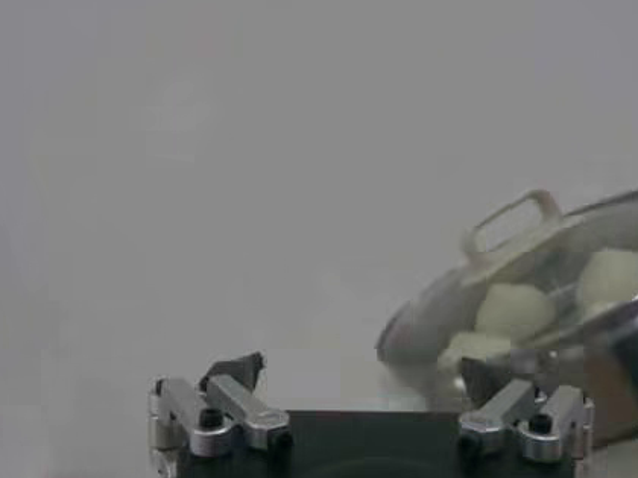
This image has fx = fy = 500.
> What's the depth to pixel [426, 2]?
Roughly 64 cm from the viewpoint.
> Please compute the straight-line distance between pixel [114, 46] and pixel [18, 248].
Roughly 28 cm in a straight line.
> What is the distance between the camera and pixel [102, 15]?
The depth is 63 cm.
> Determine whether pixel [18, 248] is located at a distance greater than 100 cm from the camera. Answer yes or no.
No.
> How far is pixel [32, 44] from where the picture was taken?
Its depth is about 63 cm.
